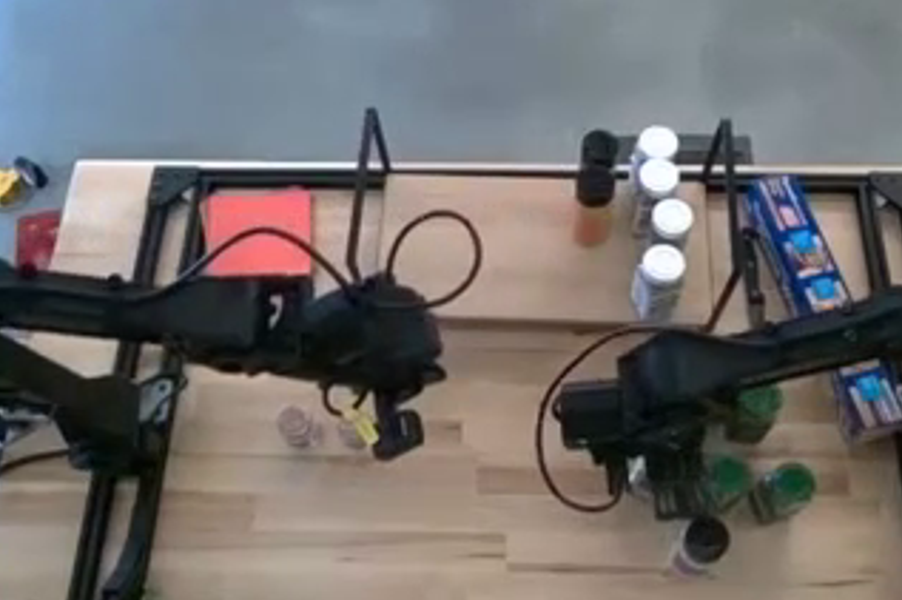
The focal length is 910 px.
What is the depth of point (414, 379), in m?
0.870
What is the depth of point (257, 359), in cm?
72.8
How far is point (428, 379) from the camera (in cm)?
90.3
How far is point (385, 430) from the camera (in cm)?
83.6
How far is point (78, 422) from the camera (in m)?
0.884
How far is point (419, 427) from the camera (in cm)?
83.5
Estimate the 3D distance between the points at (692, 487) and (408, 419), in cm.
29.1
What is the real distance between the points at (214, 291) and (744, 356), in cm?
43.0
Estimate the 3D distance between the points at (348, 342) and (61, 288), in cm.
22.0
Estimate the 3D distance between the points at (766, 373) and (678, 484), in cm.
22.0
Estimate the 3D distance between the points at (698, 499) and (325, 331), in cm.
40.3
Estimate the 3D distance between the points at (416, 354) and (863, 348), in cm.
37.1
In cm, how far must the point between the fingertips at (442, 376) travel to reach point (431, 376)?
3.3
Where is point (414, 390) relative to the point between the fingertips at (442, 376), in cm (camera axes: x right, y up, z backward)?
-2.1, -0.9, 7.7
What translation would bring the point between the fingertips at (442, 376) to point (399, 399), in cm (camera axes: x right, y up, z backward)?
-3.4, -1.7, 7.8
